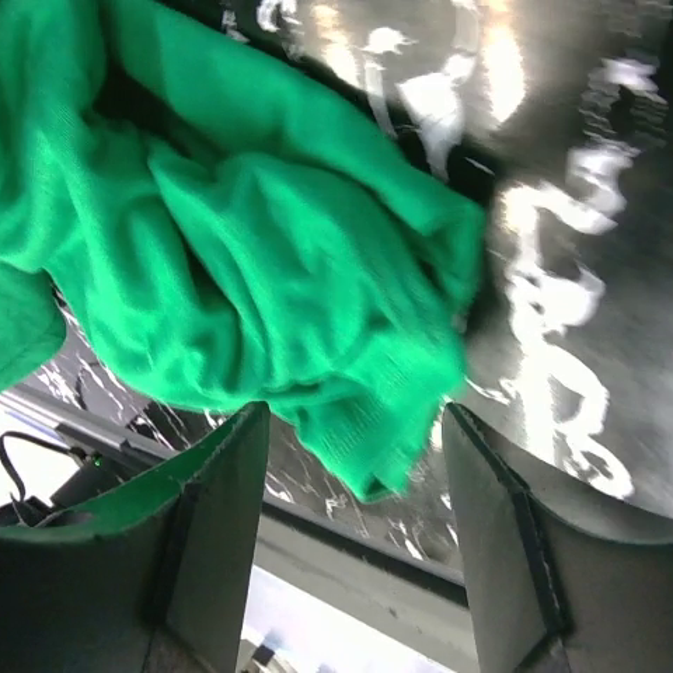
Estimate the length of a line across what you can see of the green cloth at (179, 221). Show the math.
Real span: about 12.6 cm
Opposite edges: (154, 397), (208, 29)
Span in pixels = sqrt((208 - 154)^2 + (397 - 29)^2) = 372 px
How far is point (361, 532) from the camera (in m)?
0.342
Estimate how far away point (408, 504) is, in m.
0.282
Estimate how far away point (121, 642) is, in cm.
6.3
